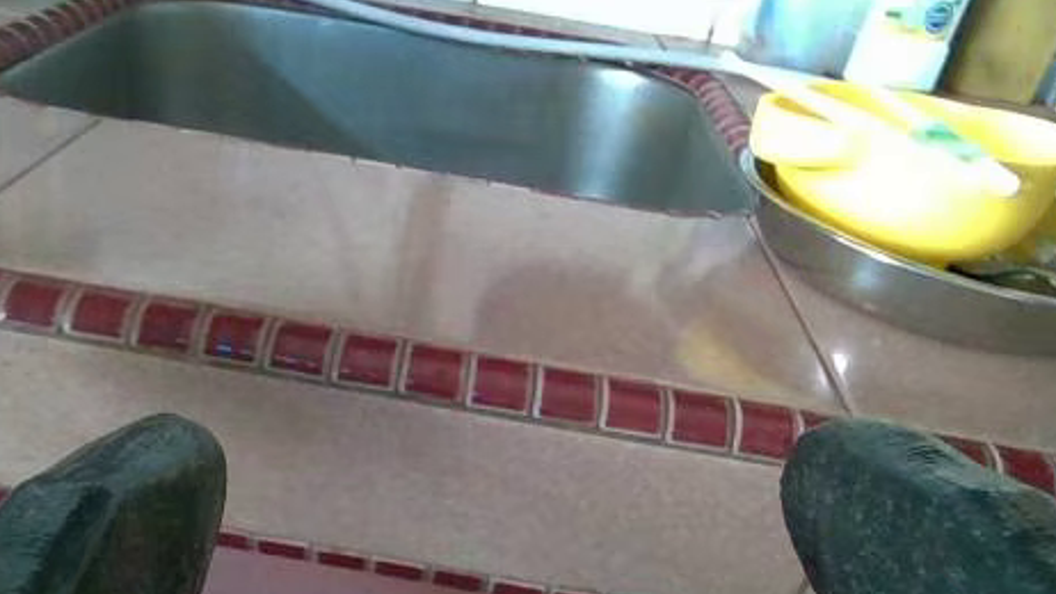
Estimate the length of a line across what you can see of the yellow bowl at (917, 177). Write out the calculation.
Actual size ~ 10.7 cm
Edge pixels: (750, 144), (1050, 204)
Size in the image = sqrt((1050 - 750)**2 + (204 - 144)**2) = 306 px
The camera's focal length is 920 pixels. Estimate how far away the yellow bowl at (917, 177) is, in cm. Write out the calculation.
Depth = focal length * actual size / size in the image = 920 * 10.7 / 306 = 32.2 cm
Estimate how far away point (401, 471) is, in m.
0.273
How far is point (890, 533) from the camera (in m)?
0.083
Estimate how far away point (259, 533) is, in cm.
29.3
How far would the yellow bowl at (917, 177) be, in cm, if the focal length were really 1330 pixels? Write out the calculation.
Depth = focal length * actual size / size in the image = 1330 * 10.7 / 306 = 46.5 cm
